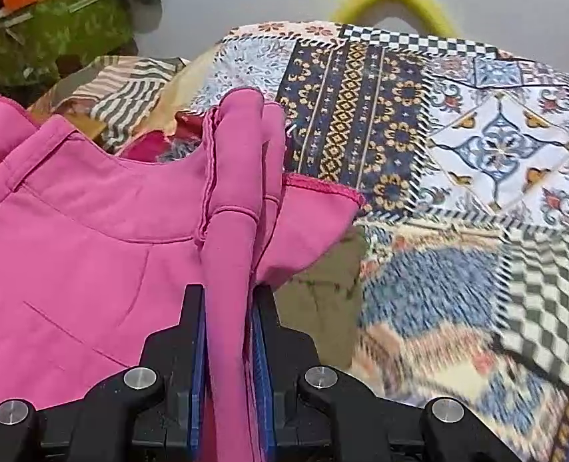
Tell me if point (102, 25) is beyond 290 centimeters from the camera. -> no
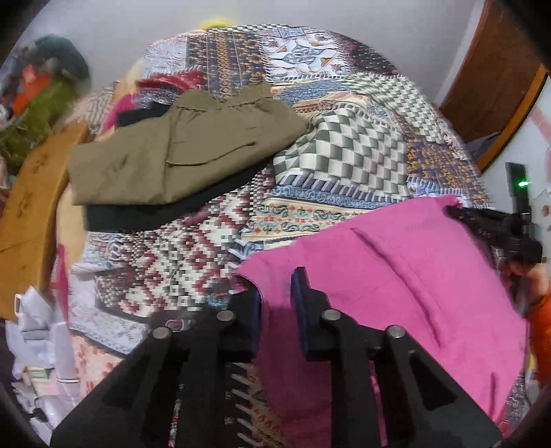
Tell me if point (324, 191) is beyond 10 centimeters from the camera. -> yes
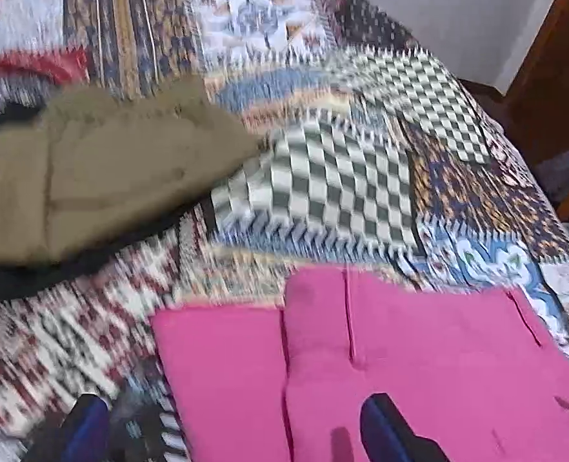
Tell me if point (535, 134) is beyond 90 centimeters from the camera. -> yes
